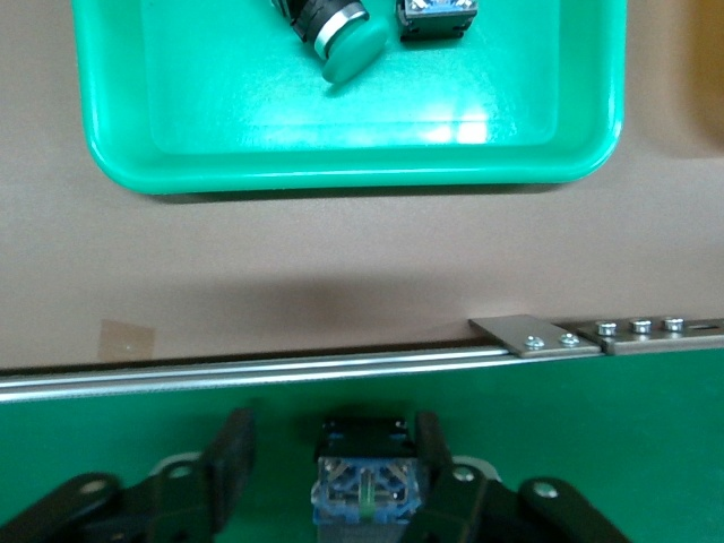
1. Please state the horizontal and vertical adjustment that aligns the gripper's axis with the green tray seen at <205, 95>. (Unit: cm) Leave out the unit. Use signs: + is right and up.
-7.0, 14.3
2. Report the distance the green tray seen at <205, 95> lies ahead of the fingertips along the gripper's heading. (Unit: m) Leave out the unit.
0.077
